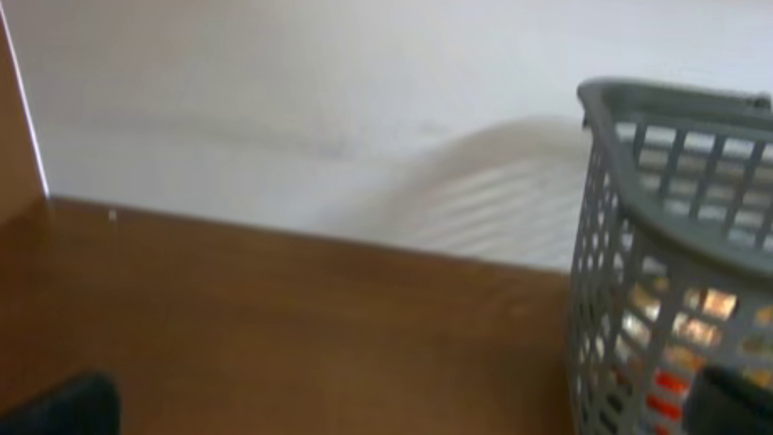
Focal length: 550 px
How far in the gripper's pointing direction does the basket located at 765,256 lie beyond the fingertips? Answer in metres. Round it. 0.14
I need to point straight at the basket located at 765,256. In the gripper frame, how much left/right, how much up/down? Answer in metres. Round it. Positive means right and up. (0.16, -0.06)
